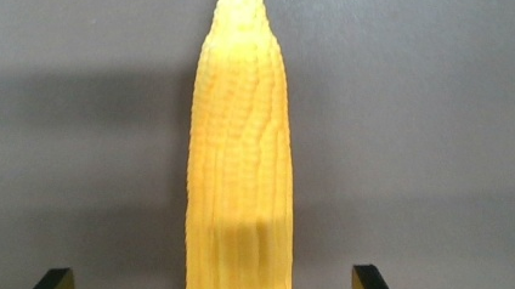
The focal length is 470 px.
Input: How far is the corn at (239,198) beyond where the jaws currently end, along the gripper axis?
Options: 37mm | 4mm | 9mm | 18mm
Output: 37mm
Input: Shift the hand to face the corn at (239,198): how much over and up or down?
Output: Right 9mm, up 15mm
